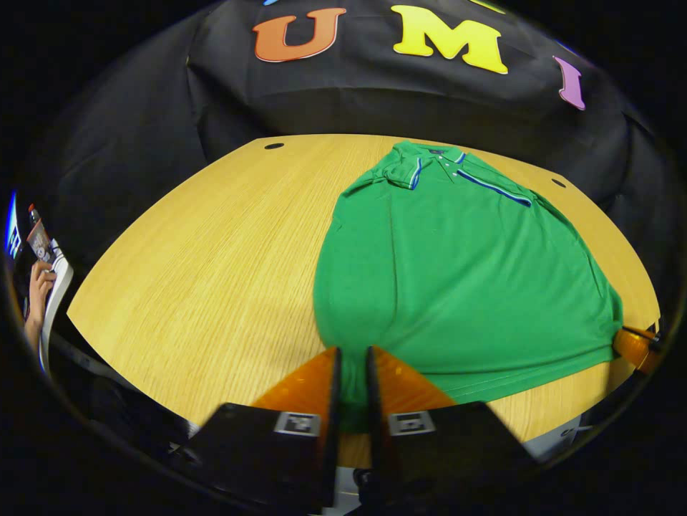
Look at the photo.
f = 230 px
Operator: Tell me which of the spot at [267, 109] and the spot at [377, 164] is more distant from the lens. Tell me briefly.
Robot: The spot at [267, 109].
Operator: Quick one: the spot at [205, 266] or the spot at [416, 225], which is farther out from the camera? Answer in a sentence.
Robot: The spot at [416, 225] is farther.
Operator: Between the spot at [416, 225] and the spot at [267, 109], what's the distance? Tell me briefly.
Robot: Roughly 660mm.
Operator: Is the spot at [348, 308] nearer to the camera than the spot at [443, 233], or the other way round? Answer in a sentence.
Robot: That would be the spot at [348, 308].
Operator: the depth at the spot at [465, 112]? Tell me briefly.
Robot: Roughly 456mm from the viewpoint.
